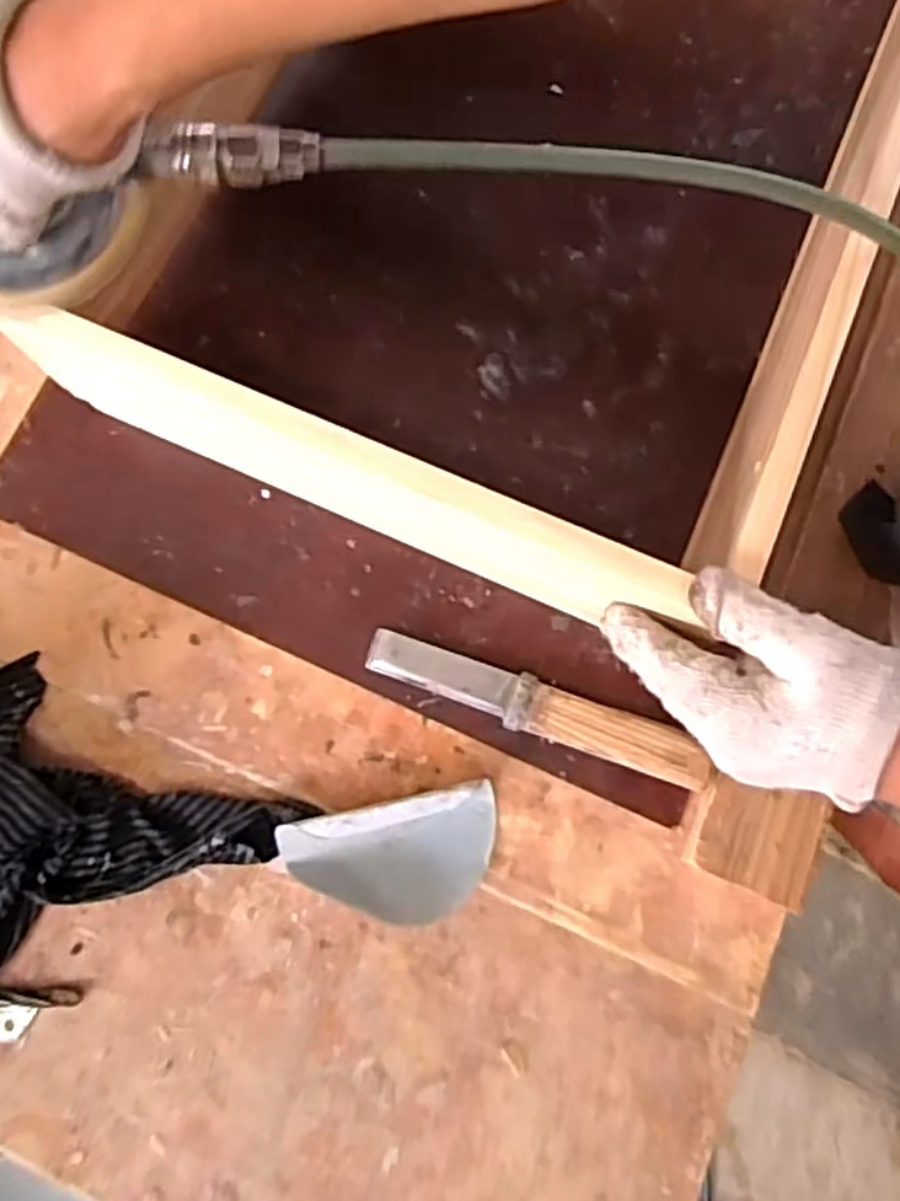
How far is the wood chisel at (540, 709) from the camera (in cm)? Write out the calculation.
Endpoints: (366, 653), (711, 769)
Real size ~ 20.5 cm
Size in the image = sqrt((711 - 366)**2 + (769 - 653)**2) = 364 px
Focal length ~ 830 px
Depth = focal length * real size / size in the image = 830 * 20.5 / 364 = 46.7 cm
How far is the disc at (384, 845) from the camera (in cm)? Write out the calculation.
Endpoints: (271, 865), (498, 814)
Real size ~ 12.4 cm
Size in the image = sqrt((498 - 271)**2 + (865 - 814)**2) = 233 px
Depth = focal length * real size / size in the image = 830 * 12.4 / 233 = 44.2 cm
